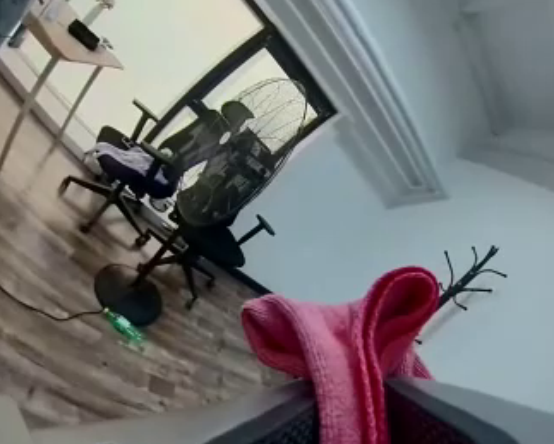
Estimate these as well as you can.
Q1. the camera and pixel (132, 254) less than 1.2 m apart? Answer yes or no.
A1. no

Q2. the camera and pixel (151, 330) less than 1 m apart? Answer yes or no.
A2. no

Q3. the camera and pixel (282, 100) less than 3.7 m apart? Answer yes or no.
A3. yes

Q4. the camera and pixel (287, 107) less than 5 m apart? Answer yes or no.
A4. yes

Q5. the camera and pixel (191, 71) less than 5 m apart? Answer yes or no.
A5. yes

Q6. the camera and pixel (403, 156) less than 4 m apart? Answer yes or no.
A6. yes

